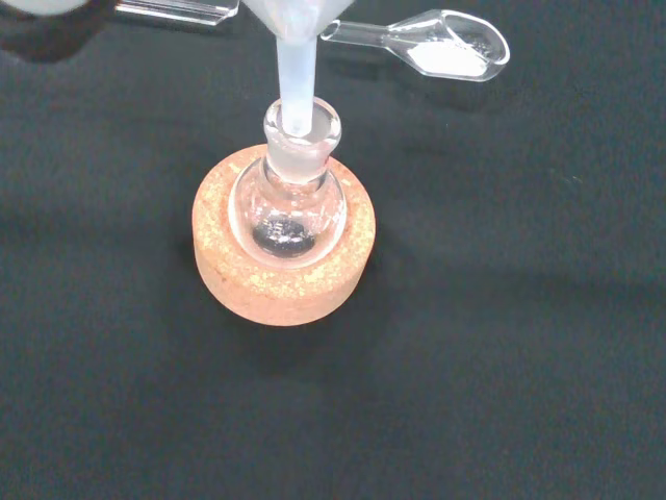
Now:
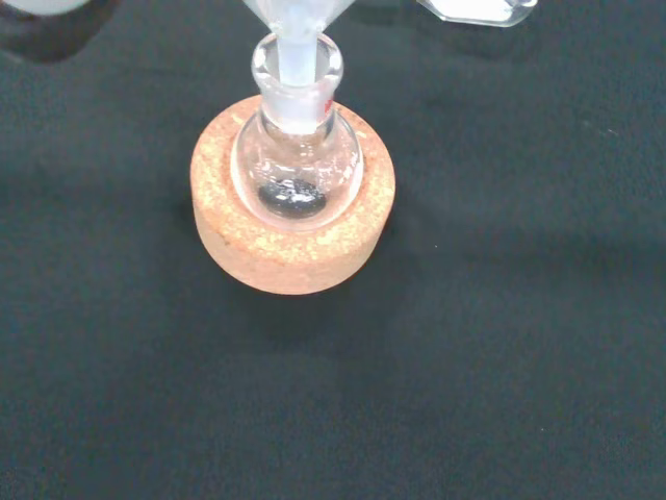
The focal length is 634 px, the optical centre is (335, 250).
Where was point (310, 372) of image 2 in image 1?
[297, 396]
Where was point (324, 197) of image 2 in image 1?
[311, 239]
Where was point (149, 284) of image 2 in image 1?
[153, 316]
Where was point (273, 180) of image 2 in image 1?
[266, 223]
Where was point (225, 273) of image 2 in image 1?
[221, 305]
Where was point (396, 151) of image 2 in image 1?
[378, 195]
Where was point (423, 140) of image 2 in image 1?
[403, 185]
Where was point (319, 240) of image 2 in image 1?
[306, 277]
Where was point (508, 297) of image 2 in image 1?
[477, 329]
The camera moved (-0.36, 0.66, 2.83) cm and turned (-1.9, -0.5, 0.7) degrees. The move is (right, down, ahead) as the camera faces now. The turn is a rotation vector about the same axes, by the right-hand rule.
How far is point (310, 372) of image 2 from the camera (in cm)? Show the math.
In image 1: (297, 396)
Lens distortion: small
Corrected for the turn = (297, 396) rotated by (1.9, 0.5, -0.7) degrees = (304, 374)
Parallax in x = 304 - 310 = -6 px, too small to triangulate
Estimated depth ≈ 23.7 cm
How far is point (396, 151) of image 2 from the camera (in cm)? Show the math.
In image 1: (378, 195)
Lens distortion: small
Corrected for the turn = (378, 195) rotated by (1.9, 0.5, -0.7) degrees = (383, 173)
Parallax in y = 173 - 151 = 22 px
Pixels from centre = 173 - 250 = -77 px
Depth = (focal length × move down - pixels from centre × move ahead) / parallax = (634 × 0.66 - (-77) × 2.83) / 22 = (418.44 - (-217.91)) / 22 = 636.35 / 22 = 28.9 cm
